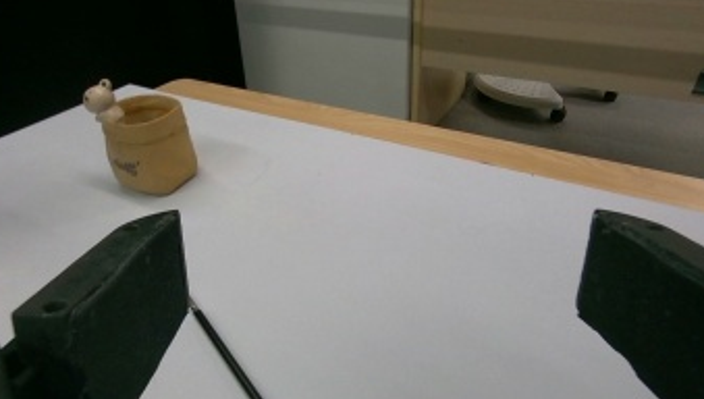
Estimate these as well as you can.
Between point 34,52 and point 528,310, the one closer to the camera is point 528,310.
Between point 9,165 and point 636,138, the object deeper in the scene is point 636,138.
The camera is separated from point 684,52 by 1188 millimetres.
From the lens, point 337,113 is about 620 millimetres away.
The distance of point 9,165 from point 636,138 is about 1925 millimetres.
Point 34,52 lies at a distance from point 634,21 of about 1529 millimetres.
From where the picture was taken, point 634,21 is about 1205 millimetres away.
